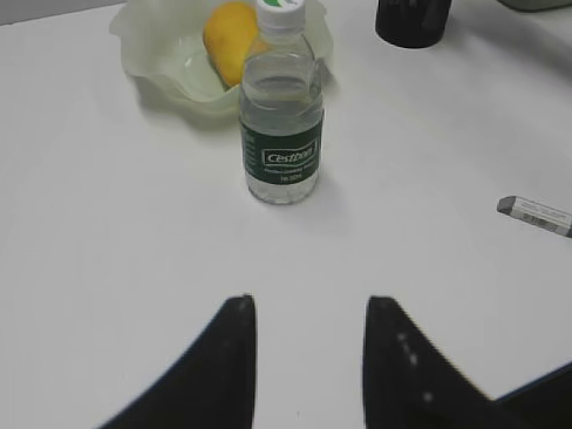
Is the surface at (42, 400) less than 7 inches away from where the picture was taken? (yes/no)

No.

Is the surface at (45, 260) less than 7 inches away from where the picture was taken? (yes/no)

No.

Is the surface at (302, 62) less than 31 inches away from where the picture was taken? (yes/no)

Yes.

Is the surface at (339, 382) less than 20 inches away from where the picture was taken? (yes/no)

Yes.

